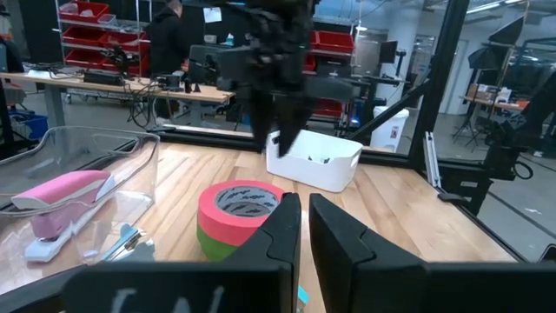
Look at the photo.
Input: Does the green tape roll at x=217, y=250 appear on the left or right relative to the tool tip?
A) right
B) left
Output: B
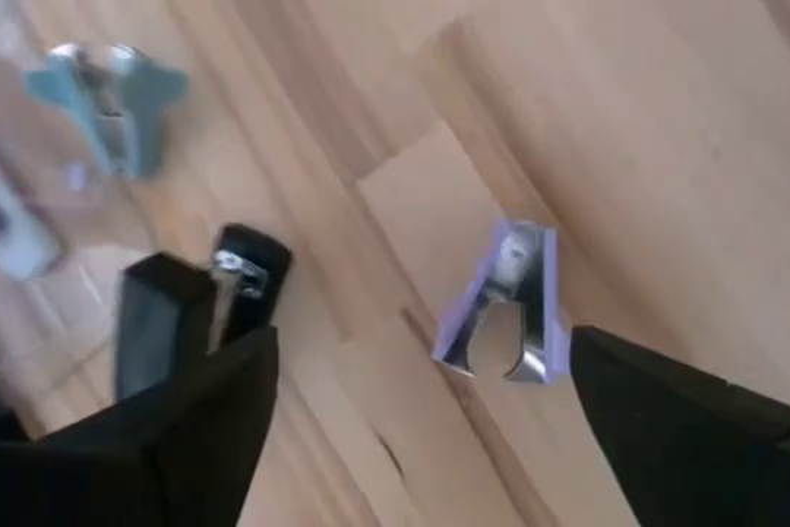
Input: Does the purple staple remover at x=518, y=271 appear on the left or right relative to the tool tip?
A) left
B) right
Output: B
